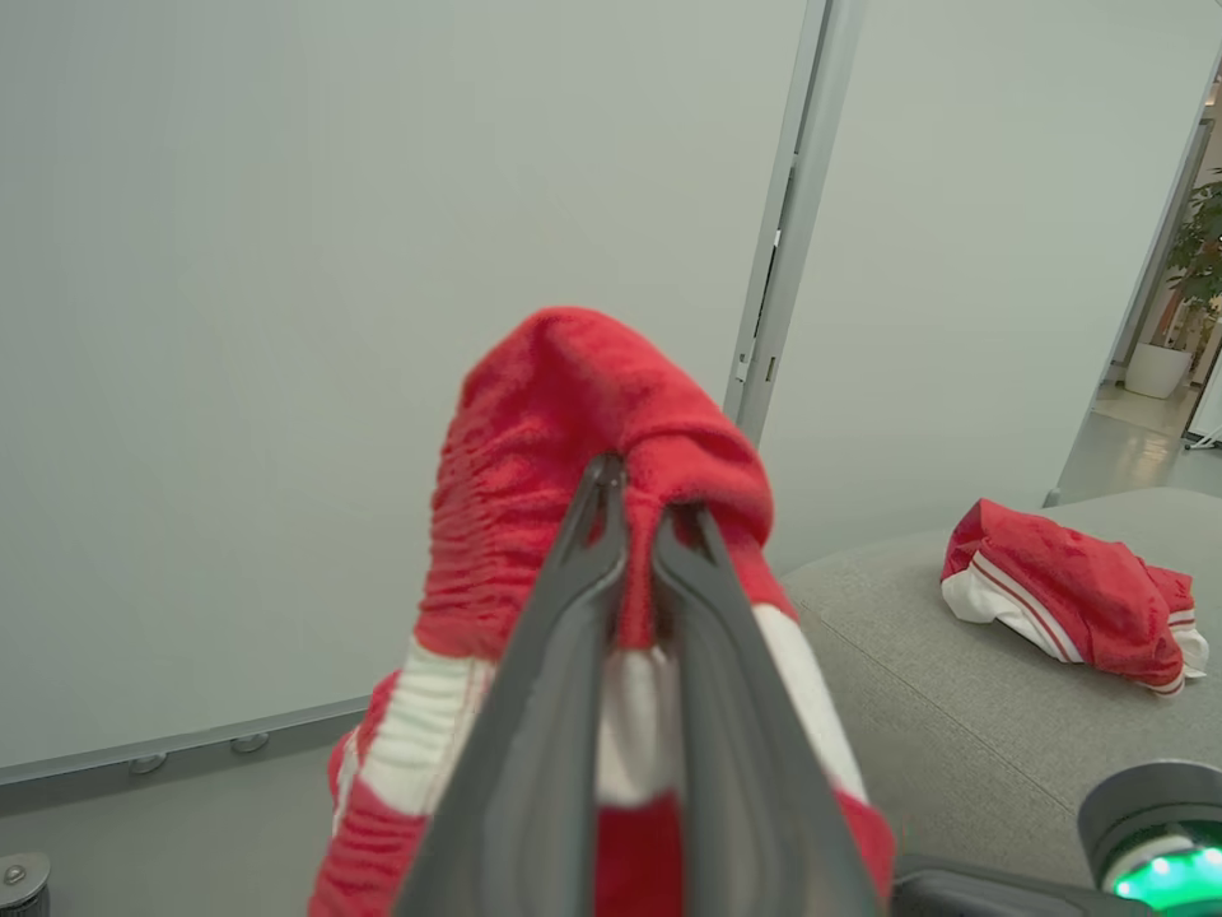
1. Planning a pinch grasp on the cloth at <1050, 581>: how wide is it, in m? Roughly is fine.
0.10 m.
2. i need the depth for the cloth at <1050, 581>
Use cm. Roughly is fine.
48 cm.
